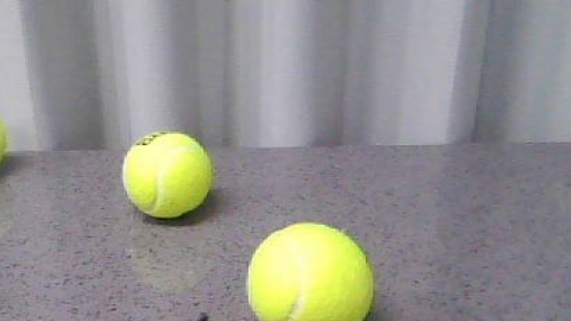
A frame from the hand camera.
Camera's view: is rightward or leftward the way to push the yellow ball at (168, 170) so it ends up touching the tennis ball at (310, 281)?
rightward

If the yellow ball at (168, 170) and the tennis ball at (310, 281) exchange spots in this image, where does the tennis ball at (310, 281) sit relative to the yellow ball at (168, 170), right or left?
left

